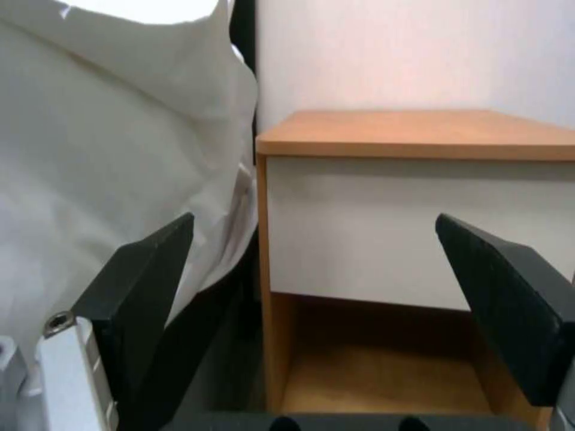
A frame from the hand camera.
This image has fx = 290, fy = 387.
The distance between the lens and the surface at x=479, y=26 is 563 mm.
Between the surface at x=96, y=180 and the surface at x=357, y=321, the greater distance from the camera belongs to the surface at x=357, y=321.
Along the camera's viewing axis, the surface at x=538, y=216 is 322 mm out.
Of the surface at x=393, y=225 and the surface at x=547, y=30, the more distant from the viewpoint is the surface at x=547, y=30.
The surface at x=30, y=192 has a depth from the camera of 123 mm.
